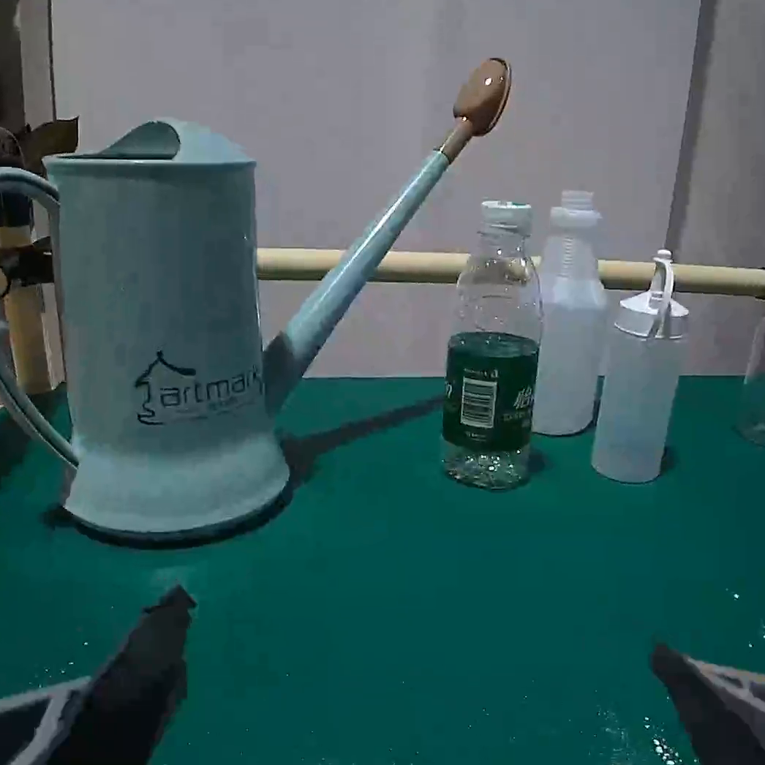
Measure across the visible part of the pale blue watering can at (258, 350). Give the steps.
Physical size ≈ 20.6 cm
Edge pixels: (220, 136), (284, 491)
Apparent size = sqrt((284 - 220)^2 + (491 - 136)^2) = 361 px
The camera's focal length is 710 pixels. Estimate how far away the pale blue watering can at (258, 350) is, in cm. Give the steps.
Depth = focal length * physical size / apparent size = 710 * 20.6 / 361 = 40.5 cm
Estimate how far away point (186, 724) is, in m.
0.28
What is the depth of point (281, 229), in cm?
153.9
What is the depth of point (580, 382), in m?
0.57
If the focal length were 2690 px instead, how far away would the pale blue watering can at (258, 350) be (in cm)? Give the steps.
Depth = focal length * physical size / apparent size = 2690 * 20.6 / 361 = 153.5 cm
